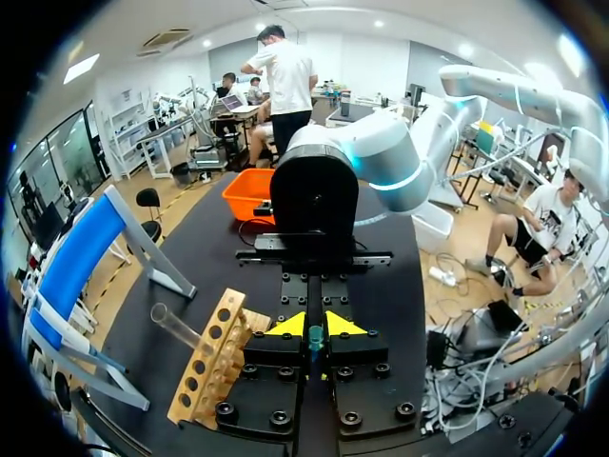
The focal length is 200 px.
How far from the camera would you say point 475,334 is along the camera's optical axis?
2.215 ft

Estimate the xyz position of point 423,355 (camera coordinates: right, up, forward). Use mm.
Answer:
(202, -217, 289)

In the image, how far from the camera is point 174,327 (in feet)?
0.49

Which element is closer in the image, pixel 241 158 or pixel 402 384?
pixel 402 384

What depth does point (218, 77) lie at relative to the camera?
3989mm

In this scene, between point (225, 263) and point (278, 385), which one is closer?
point (278, 385)

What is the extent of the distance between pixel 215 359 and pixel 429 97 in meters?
5.49

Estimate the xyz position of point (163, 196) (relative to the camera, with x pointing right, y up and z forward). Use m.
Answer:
(-1.968, 0.543, 2.049)

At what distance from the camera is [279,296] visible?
1.253 feet

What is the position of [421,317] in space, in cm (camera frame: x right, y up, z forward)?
(21.4, -16.0, 34.5)

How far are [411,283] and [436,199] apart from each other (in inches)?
74.08

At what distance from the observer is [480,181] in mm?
2663

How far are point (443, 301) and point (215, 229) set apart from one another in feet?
4.66

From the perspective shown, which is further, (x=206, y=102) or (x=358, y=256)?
(x=206, y=102)

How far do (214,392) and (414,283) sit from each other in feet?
1.47

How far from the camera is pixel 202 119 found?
209.3cm

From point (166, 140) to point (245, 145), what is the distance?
2427mm

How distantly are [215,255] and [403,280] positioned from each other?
441mm

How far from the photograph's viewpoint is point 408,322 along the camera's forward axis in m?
0.34

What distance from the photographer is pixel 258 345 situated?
78mm

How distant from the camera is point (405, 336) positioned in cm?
32.0

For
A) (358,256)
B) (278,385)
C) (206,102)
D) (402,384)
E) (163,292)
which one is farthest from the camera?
(206,102)

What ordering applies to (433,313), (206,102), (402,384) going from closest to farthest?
(402,384) → (433,313) → (206,102)
